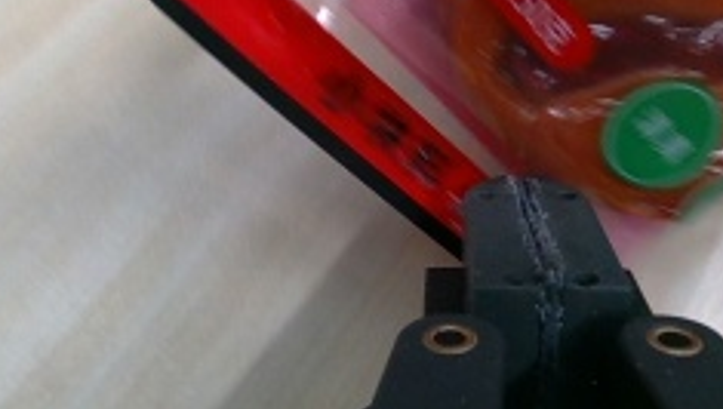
Q1. Tell me how far into the scene pixel (96, 238) sits, measured from the camera.
A) 130 millimetres
B) 190 millimetres
A1. A)

Q2. Taking pixel (650, 176) as the reference, how far behind it is pixel (192, 222) in depth? In mm, please.
A2. 25 millimetres

Q3. Please report the distance between the lens and pixel (576, 19).
A) 40 millimetres
B) 102 millimetres
C) 63 millimetres
D) 25 millimetres
A3. B)

Q4. At what distance from the camera does pixel (567, 392) appear?
A) 118 millimetres
B) 72 millimetres
A4. B)

Q5. Give the depth of pixel (53, 355) relative to the camera.
A) 85 millimetres
B) 123 millimetres
A5. B)

Q6. Camera distance of pixel (573, 382)?
A) 22 millimetres
B) 39 millimetres
C) 130 millimetres
D) 72 millimetres
A6. D)

